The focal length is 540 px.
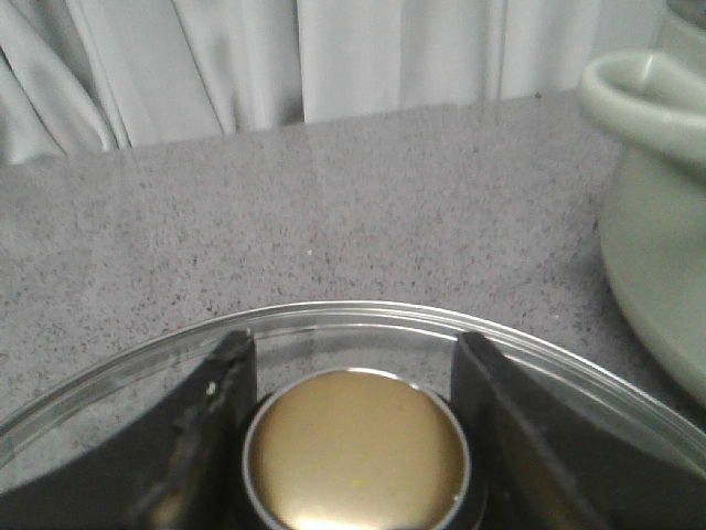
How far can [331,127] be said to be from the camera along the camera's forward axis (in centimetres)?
47.7

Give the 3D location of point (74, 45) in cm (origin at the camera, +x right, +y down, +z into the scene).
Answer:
(-23.2, -16.3, 45.6)

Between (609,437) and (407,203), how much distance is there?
291 mm

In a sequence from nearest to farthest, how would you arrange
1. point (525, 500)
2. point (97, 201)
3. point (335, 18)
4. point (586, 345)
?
point (525, 500) → point (586, 345) → point (97, 201) → point (335, 18)

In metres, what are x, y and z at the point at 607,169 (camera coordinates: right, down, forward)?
(0.176, -0.051, 0.381)

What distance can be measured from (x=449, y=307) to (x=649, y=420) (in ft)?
0.354

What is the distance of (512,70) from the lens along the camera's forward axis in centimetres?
49.9

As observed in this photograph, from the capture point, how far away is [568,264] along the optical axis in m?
0.293

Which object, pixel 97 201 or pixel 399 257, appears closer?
pixel 399 257

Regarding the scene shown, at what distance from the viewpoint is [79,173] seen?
1.411 ft

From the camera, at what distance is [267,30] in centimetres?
44.3

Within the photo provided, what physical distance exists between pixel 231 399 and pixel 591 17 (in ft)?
1.615

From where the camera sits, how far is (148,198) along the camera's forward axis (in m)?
0.390

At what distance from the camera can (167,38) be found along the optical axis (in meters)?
0.432

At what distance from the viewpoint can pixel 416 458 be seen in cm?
9.0

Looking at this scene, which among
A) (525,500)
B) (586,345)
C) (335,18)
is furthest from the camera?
(335,18)

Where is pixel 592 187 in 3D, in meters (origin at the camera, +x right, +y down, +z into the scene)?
(0.158, -0.037, 0.362)

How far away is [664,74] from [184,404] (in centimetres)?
17.6

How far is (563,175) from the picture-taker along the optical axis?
1.238 feet

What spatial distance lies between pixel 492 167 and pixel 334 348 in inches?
8.42

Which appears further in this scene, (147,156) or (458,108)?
(458,108)

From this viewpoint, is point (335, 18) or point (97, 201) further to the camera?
point (335, 18)

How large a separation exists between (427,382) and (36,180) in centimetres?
35.6
